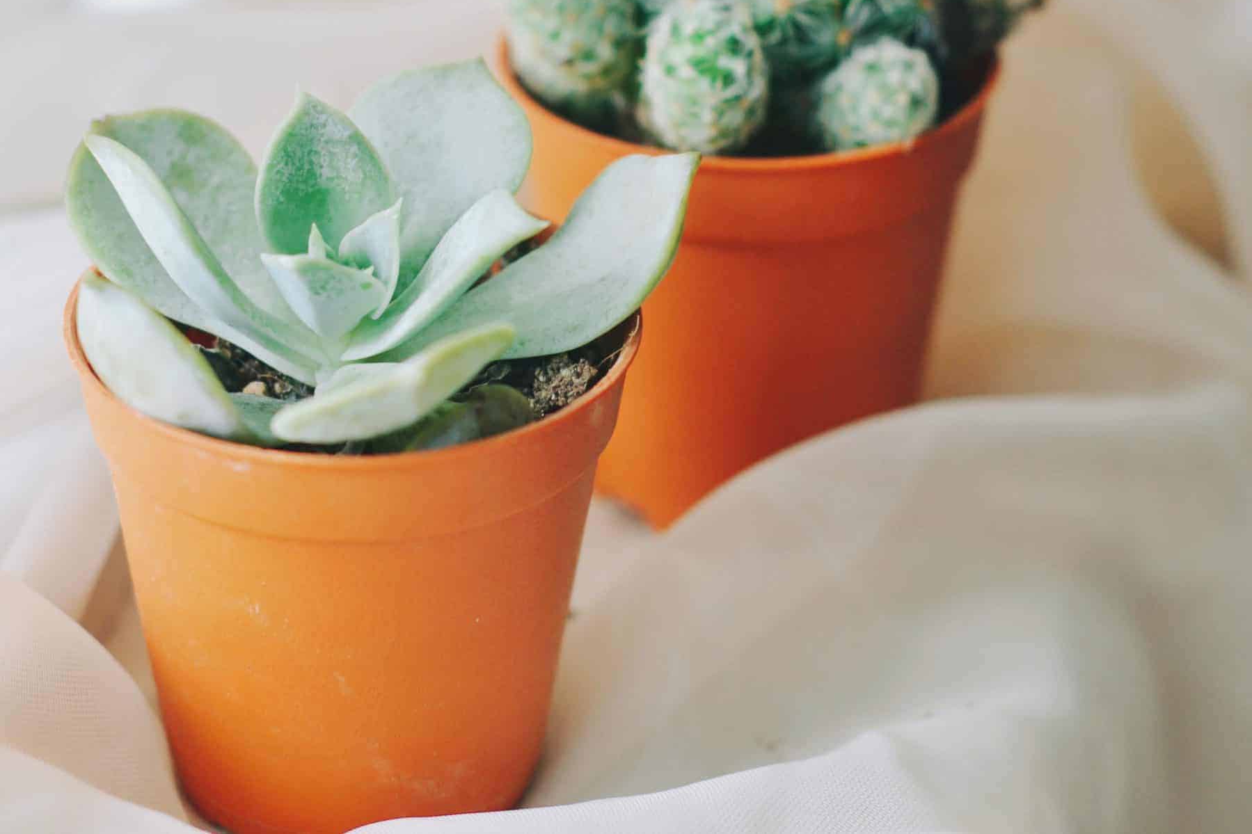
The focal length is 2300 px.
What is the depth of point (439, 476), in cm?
24.1
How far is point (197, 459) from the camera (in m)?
0.24
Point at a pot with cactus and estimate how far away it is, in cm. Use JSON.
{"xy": [777, 106], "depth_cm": 31.5}
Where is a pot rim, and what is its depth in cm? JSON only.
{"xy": [358, 462], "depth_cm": 23.8}
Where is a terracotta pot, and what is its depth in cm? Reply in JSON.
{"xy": [767, 297], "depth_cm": 30.8}
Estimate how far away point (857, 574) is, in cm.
30.5
